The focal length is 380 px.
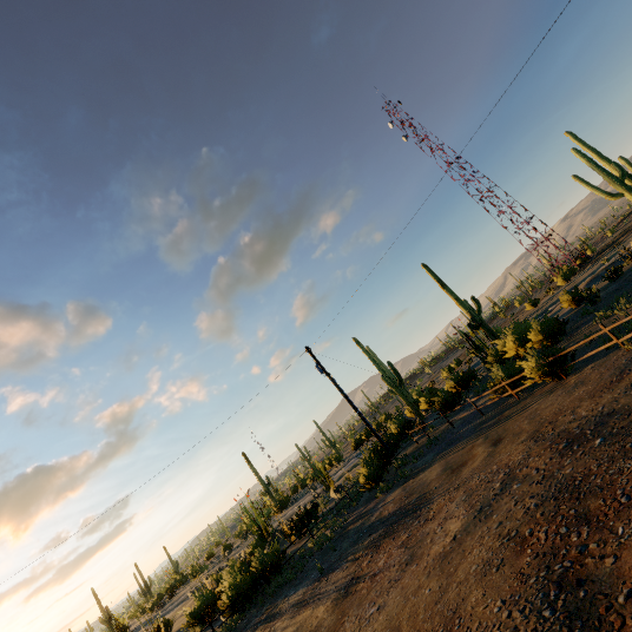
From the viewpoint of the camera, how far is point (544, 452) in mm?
8481

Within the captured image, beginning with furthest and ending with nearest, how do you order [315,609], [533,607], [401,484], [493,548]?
[401,484], [315,609], [493,548], [533,607]

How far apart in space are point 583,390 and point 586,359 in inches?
142

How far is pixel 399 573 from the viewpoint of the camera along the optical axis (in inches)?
345

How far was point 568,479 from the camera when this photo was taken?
668cm

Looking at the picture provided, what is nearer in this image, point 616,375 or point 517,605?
point 517,605

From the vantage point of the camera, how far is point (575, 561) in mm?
4808

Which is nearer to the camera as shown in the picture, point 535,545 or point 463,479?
point 535,545

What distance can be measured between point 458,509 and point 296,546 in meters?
16.2

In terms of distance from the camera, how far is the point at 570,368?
43.7ft

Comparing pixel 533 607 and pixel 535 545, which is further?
pixel 535 545

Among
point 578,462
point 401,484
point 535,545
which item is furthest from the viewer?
point 401,484

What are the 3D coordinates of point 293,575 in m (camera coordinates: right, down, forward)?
(-0.87, 10.59, 15.80)

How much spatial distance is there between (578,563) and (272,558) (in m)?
16.6

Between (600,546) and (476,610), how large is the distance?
6.50ft

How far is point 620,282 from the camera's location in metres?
21.9

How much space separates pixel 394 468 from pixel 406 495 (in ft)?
18.8

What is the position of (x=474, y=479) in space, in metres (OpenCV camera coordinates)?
(4.48, 4.56, 10.56)

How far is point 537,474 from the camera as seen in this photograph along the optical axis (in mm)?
7849

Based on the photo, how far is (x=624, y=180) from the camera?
2296 cm

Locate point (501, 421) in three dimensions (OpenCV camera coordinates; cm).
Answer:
(717, 404, 1435)

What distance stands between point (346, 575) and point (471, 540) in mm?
5869

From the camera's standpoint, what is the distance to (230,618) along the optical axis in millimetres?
16813
